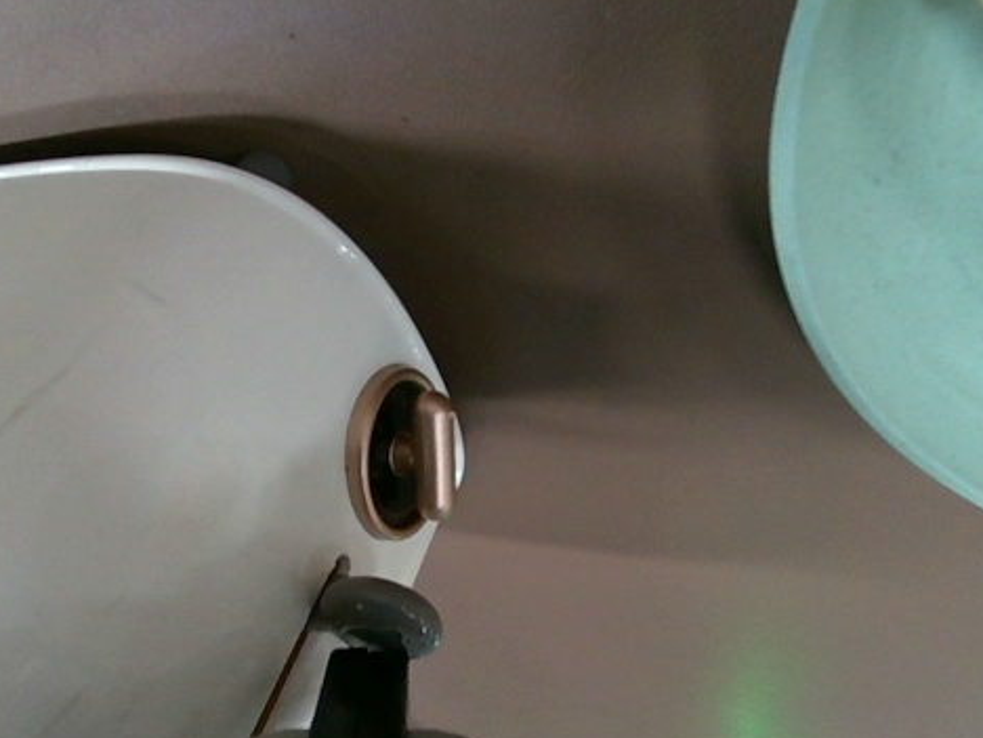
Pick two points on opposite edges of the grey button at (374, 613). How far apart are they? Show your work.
True size ≈ 2.5 cm
Opposite edges: (318, 599), (442, 630)
Size in the image = √((442 − 318)² + (630 − 599)²) = 128 px
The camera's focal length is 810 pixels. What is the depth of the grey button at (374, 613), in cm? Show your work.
Distance from the camera = focal length × true size / size in the image = 810 × 2.5 / 128 = 15.8 cm
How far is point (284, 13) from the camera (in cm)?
15.9
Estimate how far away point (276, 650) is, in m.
0.15
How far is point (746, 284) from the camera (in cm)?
17.1
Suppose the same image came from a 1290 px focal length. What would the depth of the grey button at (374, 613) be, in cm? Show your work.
Distance from the camera = focal length × true size / size in the image = 1290 × 2.5 / 128 = 25.2 cm
